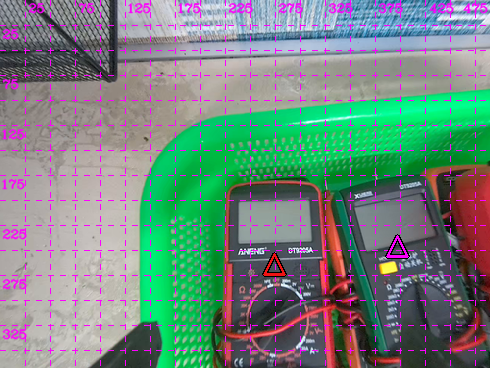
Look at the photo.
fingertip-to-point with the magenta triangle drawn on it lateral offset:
3.6 in to the right
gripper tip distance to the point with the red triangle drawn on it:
4.1 in
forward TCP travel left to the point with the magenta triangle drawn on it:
3.7 in
